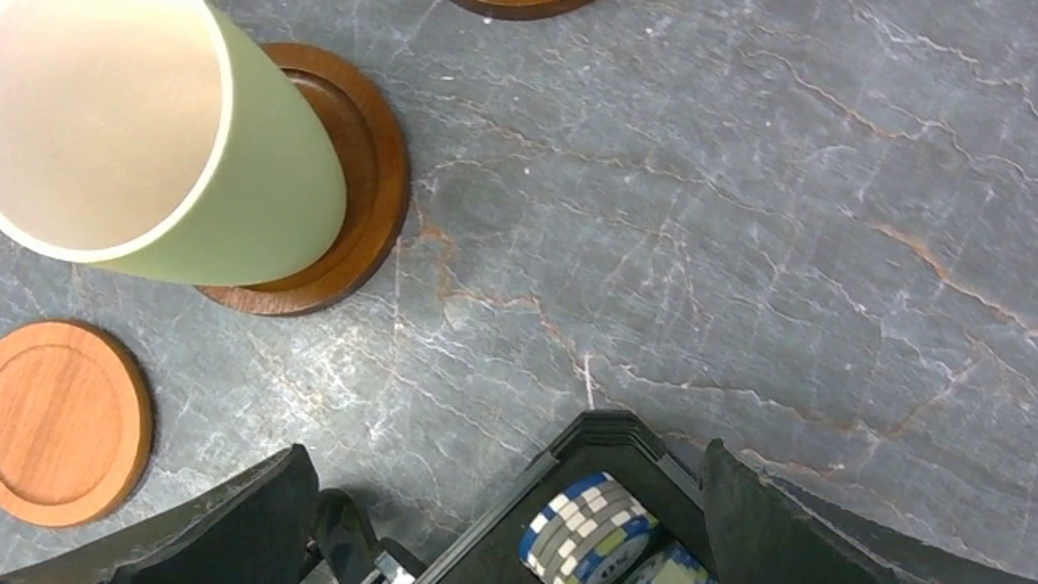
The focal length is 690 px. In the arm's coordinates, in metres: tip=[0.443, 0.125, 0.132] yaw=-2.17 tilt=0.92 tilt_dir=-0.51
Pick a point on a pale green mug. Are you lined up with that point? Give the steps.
Pale green mug: at (135, 139)
Where the gripper would land if lowered straight down: (547, 435)
Error right in the picture ≈ -0.131 m
Error up in the picture ≈ 0.100 m
Picture right, in the arm's axes = (cos(yaw), sin(yaw)) = (cos(-2.17), sin(-2.17)) = (-0.564, -0.826)
Picture up, in the arm's axes = (-sin(yaw), cos(yaw)) = (0.826, -0.564)
Move = error right · picture right + error up · picture up = -0.131 · (-0.564, -0.826) + 0.100 · (0.826, -0.564) = (0.156, 0.052) m
New position = tip + move = (0.443, 0.125) + (0.156, 0.052) = (0.599, 0.177) m
Distance to move = √(0.156² + 0.052²) = 0.164 m
Lined up (within 0.02 m)? 0.164 ≥ 0.02, so no
